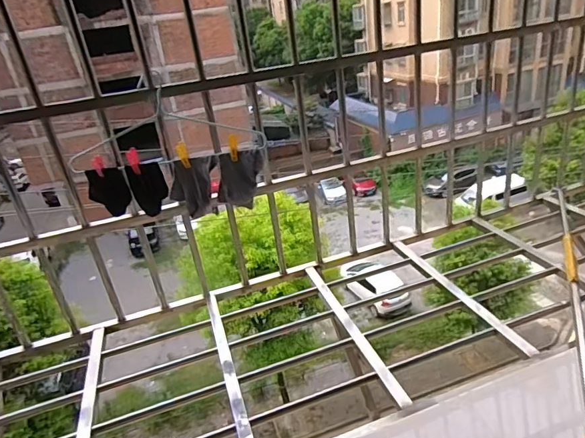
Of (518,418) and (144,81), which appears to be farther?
(518,418)

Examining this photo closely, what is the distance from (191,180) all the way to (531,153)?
1.02 meters

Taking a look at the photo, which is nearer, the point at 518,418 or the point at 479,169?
the point at 479,169

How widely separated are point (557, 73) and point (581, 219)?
42.8cm

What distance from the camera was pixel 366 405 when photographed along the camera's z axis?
1.03 metres

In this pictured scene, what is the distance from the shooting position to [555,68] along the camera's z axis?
1192mm

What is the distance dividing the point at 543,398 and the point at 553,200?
2.321 ft

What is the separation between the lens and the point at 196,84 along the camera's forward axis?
3.077 ft

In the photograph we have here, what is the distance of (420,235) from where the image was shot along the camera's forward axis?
124.3cm

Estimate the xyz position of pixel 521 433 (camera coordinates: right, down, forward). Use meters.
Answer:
(0.790, 0.741, 1.451)

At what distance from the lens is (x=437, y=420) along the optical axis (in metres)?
1.38

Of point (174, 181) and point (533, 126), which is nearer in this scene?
point (174, 181)

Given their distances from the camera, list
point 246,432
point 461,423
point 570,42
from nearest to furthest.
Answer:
point 246,432, point 570,42, point 461,423

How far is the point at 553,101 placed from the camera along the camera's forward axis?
1.24 meters

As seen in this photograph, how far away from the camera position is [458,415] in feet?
4.62

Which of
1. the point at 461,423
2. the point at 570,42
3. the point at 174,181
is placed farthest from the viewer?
the point at 461,423

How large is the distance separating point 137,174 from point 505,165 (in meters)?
1.05

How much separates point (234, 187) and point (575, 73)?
42.02 inches

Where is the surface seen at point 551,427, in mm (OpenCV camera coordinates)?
(905, 731, 1466)

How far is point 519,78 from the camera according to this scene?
1146mm

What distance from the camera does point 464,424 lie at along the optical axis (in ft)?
4.63

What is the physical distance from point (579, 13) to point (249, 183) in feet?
3.34

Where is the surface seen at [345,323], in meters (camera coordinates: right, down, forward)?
(0.120, 0.236, 0.963)
